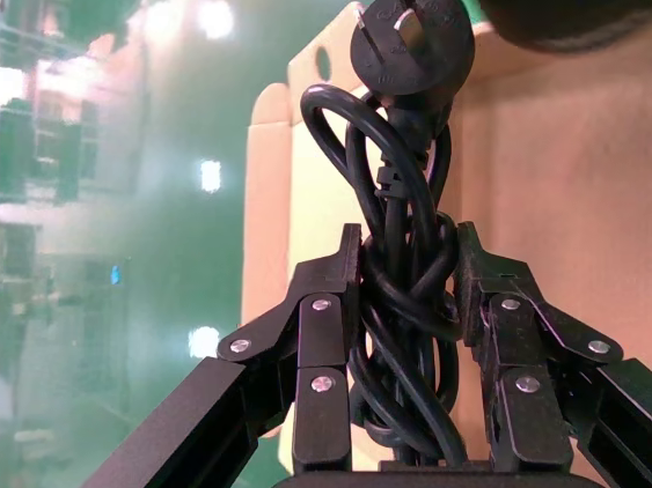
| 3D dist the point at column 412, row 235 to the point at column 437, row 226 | 8 mm. |
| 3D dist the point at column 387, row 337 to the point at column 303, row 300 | 37 mm. |
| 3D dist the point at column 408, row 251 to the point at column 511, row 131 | 165 mm. |
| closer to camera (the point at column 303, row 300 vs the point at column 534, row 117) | The point at column 303, row 300. |
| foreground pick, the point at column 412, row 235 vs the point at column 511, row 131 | The point at column 412, row 235. |
